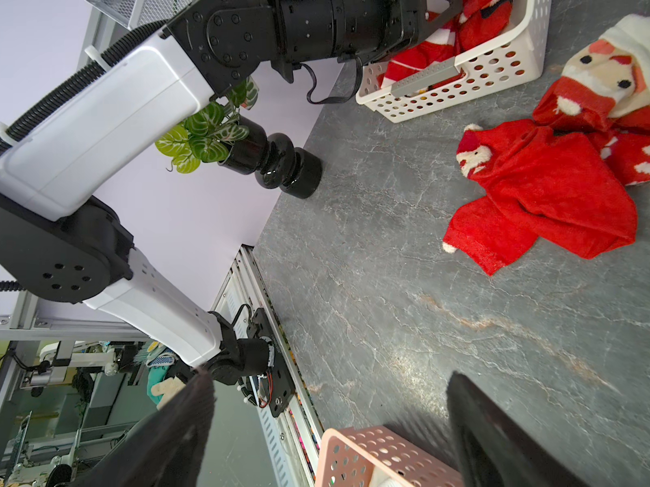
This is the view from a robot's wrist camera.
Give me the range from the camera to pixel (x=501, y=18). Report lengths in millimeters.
approx. 296mm
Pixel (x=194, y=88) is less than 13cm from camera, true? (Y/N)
N
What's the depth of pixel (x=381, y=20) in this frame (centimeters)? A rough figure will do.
approx. 25cm
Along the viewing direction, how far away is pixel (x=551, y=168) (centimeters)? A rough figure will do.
approx. 24cm
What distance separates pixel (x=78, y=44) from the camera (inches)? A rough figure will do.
approx. 17in
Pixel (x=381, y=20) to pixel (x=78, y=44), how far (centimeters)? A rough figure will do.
approx. 48cm
